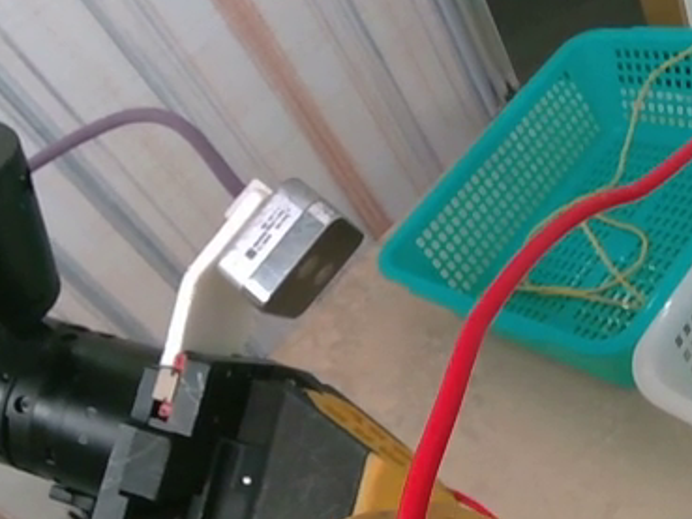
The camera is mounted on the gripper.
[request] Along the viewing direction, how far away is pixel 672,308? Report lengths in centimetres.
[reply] 46.4 cm
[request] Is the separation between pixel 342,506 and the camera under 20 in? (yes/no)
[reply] yes
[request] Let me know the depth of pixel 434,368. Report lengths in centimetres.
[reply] 67.9 cm
